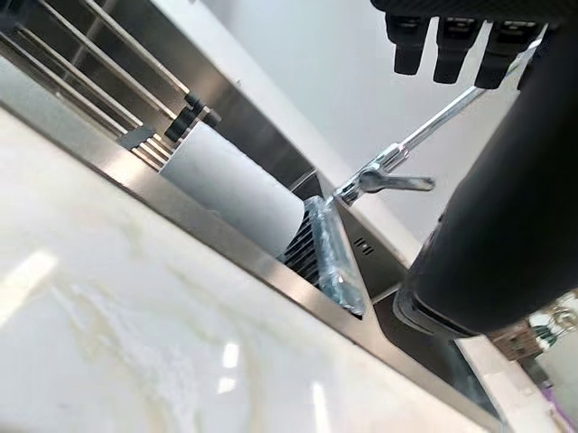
camera range to the point at (51, 151) - 49mm
the point at (119, 245) observed depth - 48mm
the point at (436, 415) camera distance - 75mm
the point at (408, 369) depth from viewpoint - 73mm
